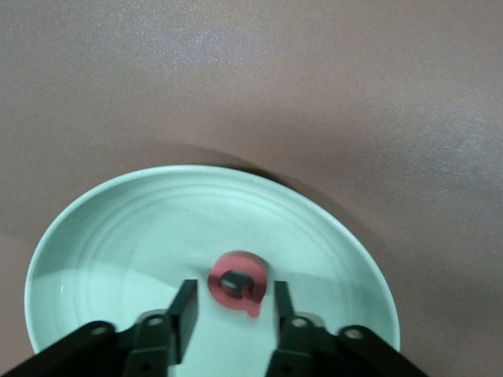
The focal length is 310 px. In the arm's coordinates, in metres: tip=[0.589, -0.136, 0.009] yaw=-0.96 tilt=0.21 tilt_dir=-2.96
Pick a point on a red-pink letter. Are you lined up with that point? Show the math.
Red-pink letter: at (238, 281)
Where the gripper would land: (235, 304)
Error right in the picture ≈ 0.002 m
Error up in the picture ≈ 0.012 m
Picture right, in the arm's axes = (cos(yaw), sin(yaw)) = (cos(-0.96), sin(-0.96)) = (0.574, -0.819)
Picture up, in the arm's axes = (-sin(yaw), cos(yaw)) = (0.819, 0.574)
Move = error right × picture right + error up × picture up = 0.002 × (0.574, -0.819) + 0.012 × (0.819, 0.574) = (0.011, 0.005) m
New position = tip + move = (0.589, -0.136) + (0.011, 0.005) = (0.600, -0.131) m
Distance to move = √(0.011² + 0.005²) = 0.012 m
Lined up (within 0.02 m)? 0.012 < 0.02, so yes
